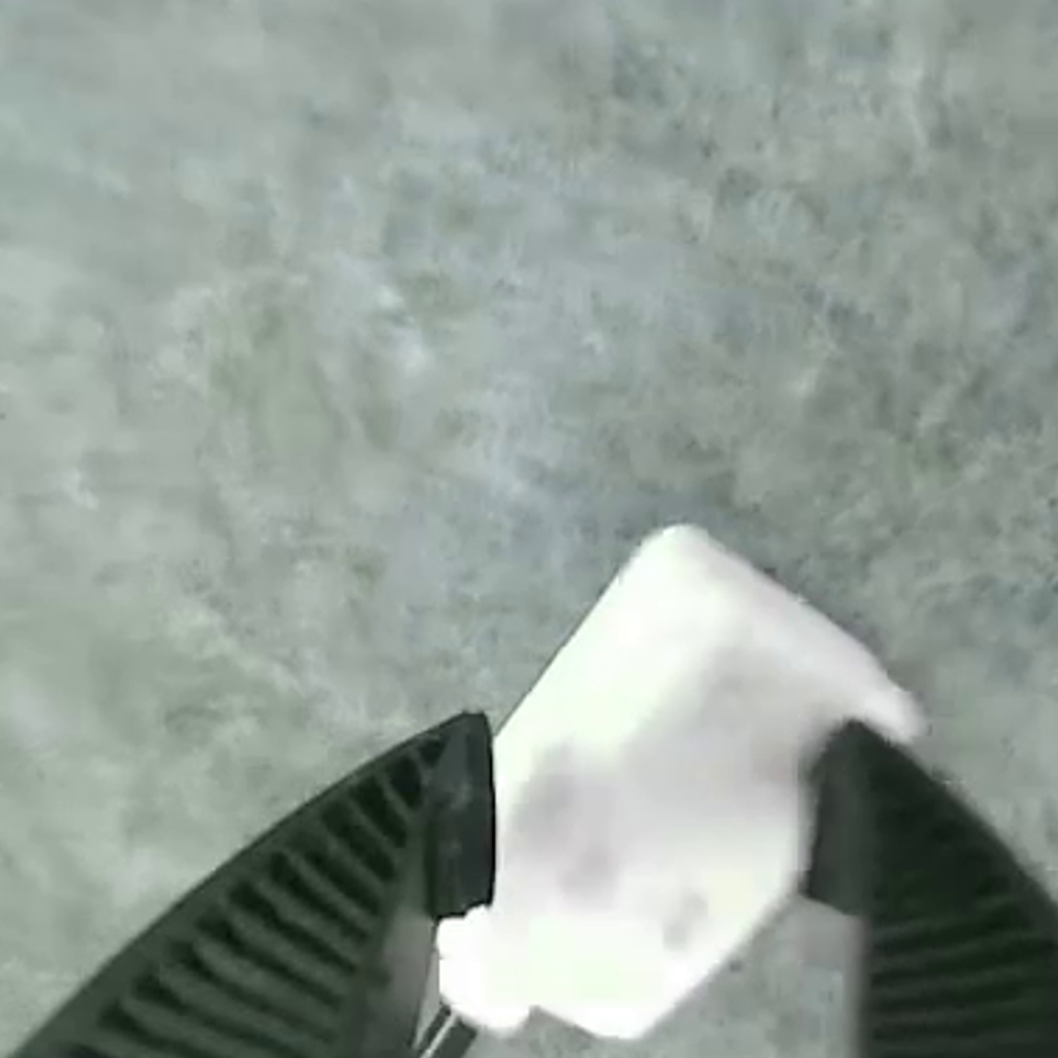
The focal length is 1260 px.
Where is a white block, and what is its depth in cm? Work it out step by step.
Position in the image: (645, 824)
Edges: (478, 1026), (807, 604)
Size in pixels = √((807 − 478)² + (1026 − 604)²) = 535 px
True size ≈ 6.5 cm
Depth = focal length × true size / size in pixels = 1260 × 6.5 / 535 = 15.3 cm
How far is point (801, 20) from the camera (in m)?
0.13
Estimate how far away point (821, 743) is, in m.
0.14
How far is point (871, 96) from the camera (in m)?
0.13
